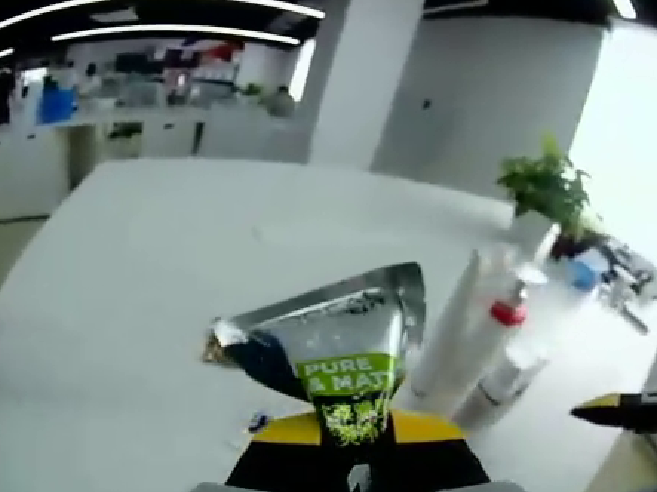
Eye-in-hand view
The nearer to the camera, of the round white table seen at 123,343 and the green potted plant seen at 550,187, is the round white table.
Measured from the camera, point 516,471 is 20.9 centimeters away.
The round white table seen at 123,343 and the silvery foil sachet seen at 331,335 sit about 27.5 centimeters from each other.
